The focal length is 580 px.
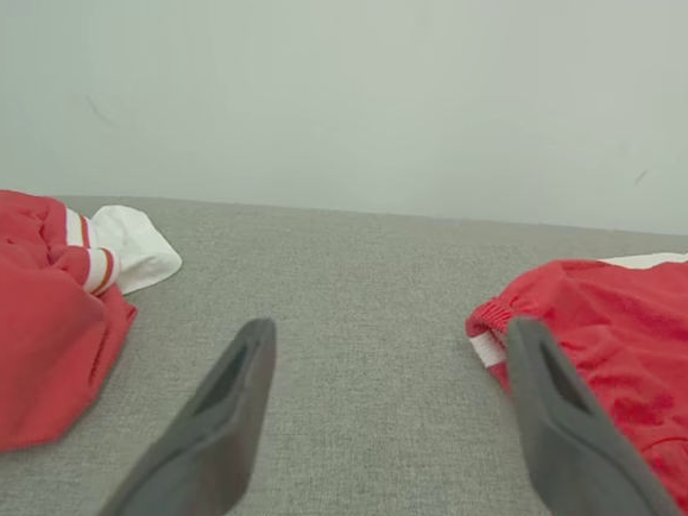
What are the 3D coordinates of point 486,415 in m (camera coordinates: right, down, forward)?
(0.063, 0.070, 0.253)

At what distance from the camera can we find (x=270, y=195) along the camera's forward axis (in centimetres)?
62.6

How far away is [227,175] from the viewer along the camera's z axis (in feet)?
2.023

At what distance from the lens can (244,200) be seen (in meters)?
0.631

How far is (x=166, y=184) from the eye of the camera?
62.3 centimetres

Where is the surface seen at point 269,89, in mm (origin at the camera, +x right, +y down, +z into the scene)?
(-72, -163, 577)

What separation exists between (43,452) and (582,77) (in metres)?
0.547

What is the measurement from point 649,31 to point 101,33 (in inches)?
20.32

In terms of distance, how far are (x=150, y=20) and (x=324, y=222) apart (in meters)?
0.281

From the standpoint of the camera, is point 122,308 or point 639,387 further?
point 122,308

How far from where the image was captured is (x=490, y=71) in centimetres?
56.4

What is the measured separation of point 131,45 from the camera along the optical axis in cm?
56.2

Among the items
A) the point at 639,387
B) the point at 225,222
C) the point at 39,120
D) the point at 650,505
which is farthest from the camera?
the point at 39,120

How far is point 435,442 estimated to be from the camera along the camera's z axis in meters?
0.240

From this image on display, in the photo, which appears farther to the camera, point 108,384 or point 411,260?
point 411,260

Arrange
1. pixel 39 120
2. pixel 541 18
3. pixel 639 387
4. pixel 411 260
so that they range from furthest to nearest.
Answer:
pixel 39 120
pixel 541 18
pixel 411 260
pixel 639 387

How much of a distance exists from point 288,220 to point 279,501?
9.63 inches

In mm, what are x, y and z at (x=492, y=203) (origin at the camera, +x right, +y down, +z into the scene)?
(161, -59, 627)

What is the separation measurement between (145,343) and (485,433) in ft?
0.549

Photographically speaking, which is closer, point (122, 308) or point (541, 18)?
point (122, 308)

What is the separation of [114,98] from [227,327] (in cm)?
37.7

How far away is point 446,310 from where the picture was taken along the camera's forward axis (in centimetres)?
32.3

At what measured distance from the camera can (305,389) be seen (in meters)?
0.264
